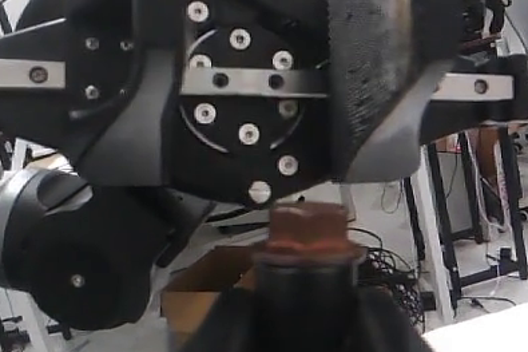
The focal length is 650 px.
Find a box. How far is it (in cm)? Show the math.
Pixel: (193, 291)
Edges: (167, 318), (252, 251)
Size in pixels = √((252 − 167)² + (318 − 251)²) = 108 px
Physical size ≈ 39.1 cm
Distance = focal length × physical size ÷ size in pixels = 650 × 39.1 ÷ 108 = 235.3 cm
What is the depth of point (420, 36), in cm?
12.0
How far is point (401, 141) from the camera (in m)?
0.162
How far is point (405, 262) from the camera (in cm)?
247.5
